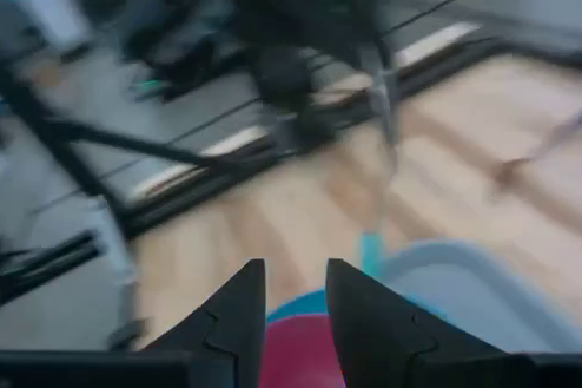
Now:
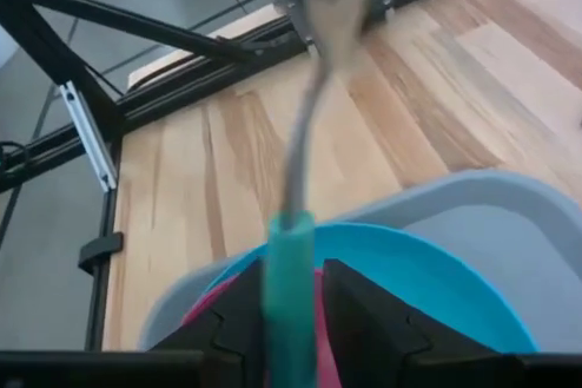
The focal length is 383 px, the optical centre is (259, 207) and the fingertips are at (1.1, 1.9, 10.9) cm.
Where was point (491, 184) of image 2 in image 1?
[442, 248]
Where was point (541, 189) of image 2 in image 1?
[473, 247]
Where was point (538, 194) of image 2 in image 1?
[472, 250]
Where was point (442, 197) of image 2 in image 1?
[409, 260]
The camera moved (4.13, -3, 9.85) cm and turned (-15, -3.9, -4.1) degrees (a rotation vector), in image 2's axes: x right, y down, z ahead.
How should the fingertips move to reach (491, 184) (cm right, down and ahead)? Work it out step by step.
Same point in image 1: (442, 248)
Lens distortion: small
Without the rotation = (442, 248) rotated by (15, 3.9, 4.1) degrees = (476, 161)
Parallax in y = 161 - 184 = -23 px
Pixels from centre = 161 - 207 = -46 px
Depth = (focal length * move down - pixels from centre * move ahead) / parallax = (383 * (-3) - (-46) * 9.85) / (-23) = (-1149 - (-453.1)) / (-23) = -695.9 / (-23) = 30.3 cm
Right of the camera: about 18.6 cm
Down from the camera: about -1.9 cm
Offset = (right, down, depth) - fingertips = (18.6, -1.9, 30.3) - (1.1, 1.9, 10.9) = (17.5, -3.8, 19.4) cm
If I closed now, would that point be between the fingertips? no
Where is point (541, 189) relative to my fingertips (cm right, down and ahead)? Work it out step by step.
Same point in image 1: (473, 247)
Lens distortion: small
Without the rotation = (473, 247) rotated by (15, 3.9, 4.1) degrees = (509, 163)
Parallax in x = 509 - 541 = -32 px
Pixels from centre = 509 - 259 = 250 px
Depth = (focal length * move right - pixels from centre * move ahead) / parallax = (383 * 4.13 - 250 * 9.85) / (-32) = (1581.79 - 2462.5) / (-32) = -880.71 / (-32) = 27.5 cm
Right of the camera: about 20.6 cm
Down from the camera: about -1.3 cm
Offset = (right, down, depth) - fingertips = (20.6, -1.3, 27.5) - (1.1, 1.9, 10.9) = (19.5, -3.2, 16.6) cm
If I closed now, would that point be between the fingertips? no
